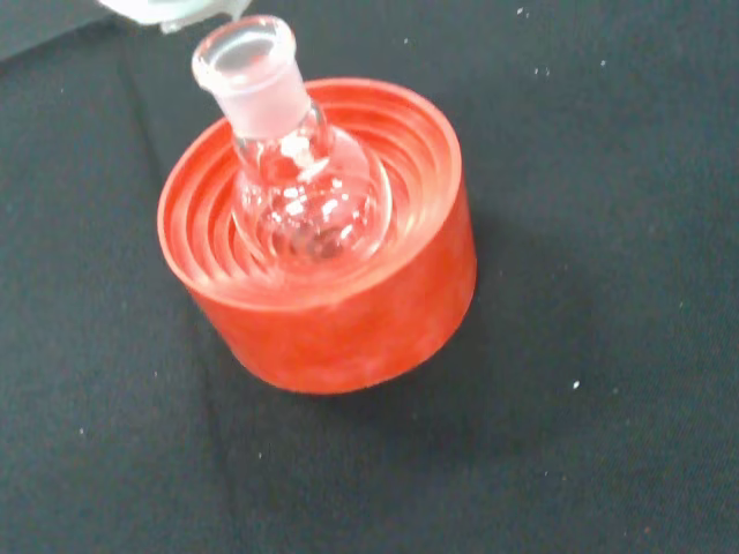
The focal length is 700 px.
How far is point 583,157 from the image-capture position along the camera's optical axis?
26.4 centimetres

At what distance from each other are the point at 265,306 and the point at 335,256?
0.033 meters

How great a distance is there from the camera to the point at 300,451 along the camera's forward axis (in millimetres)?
215

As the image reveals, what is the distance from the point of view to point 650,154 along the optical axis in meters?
0.258

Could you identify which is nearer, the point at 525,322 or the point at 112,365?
the point at 525,322

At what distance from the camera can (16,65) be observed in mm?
380

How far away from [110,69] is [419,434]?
0.851 ft

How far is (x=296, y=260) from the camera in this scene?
0.214 metres

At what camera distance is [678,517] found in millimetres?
184

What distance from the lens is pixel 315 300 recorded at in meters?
0.186

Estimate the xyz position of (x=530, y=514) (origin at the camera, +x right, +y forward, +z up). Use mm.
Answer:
(43, 191, -64)

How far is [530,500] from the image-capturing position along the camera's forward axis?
0.634 feet

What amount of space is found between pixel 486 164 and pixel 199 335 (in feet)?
0.410

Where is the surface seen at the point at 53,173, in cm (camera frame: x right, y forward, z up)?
(-14.3, 31.9, 4.7)

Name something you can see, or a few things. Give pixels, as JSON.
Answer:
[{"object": "red ribbed ring stand", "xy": [336, 311]}]

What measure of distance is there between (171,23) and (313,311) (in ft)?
0.825

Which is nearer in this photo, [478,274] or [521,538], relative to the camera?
[521,538]

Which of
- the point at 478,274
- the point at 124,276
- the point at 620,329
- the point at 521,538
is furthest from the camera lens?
the point at 124,276
